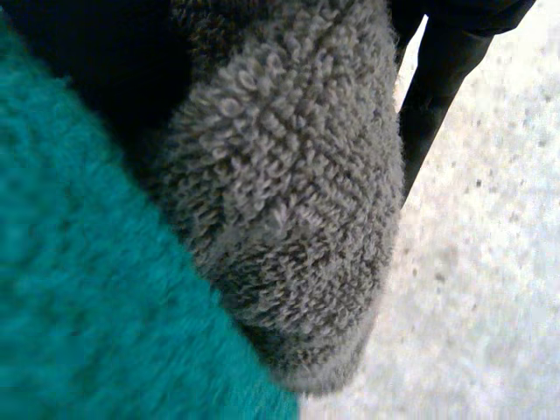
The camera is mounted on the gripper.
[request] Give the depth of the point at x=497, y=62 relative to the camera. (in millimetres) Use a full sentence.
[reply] The estimated depth of the point at x=497, y=62 from the camera is 515 millimetres.
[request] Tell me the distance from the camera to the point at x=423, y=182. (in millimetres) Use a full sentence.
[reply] The distance from the camera to the point at x=423, y=182 is 479 millimetres.
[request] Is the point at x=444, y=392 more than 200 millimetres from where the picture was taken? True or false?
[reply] True.
